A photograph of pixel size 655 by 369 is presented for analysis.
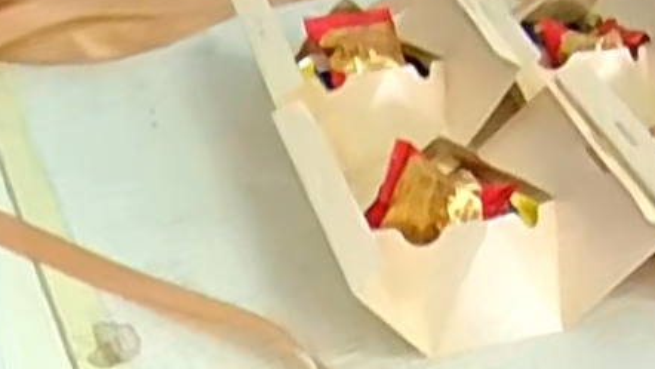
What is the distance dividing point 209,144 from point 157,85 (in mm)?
69

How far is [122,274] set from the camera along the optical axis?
498 mm

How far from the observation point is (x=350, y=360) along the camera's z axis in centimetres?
47.3

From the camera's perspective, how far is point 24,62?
627mm

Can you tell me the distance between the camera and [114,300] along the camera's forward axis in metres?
0.48

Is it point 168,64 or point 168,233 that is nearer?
point 168,233

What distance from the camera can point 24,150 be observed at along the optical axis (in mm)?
560

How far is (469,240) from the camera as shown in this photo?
1.552 feet

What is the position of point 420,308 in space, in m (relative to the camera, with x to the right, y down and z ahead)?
(0.044, 0.059, 0.476)

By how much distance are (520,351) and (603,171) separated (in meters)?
0.10

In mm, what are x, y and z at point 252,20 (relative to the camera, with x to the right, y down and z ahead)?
(-42, -91, 558)

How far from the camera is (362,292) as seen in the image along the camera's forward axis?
43.4cm

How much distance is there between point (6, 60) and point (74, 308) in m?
0.21

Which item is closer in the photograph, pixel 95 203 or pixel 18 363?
pixel 18 363

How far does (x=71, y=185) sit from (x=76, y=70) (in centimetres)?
11.0

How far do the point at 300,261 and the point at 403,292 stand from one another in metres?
0.06

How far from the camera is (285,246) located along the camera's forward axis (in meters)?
0.51

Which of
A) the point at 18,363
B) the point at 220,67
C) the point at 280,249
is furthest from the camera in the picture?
the point at 220,67

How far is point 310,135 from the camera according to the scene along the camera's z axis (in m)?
0.49

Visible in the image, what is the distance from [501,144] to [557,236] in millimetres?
72

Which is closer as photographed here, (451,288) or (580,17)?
(451,288)

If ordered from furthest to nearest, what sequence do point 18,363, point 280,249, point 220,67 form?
point 220,67, point 280,249, point 18,363

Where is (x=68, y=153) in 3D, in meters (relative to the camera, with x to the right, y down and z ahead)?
(-0.144, -0.017, 0.560)
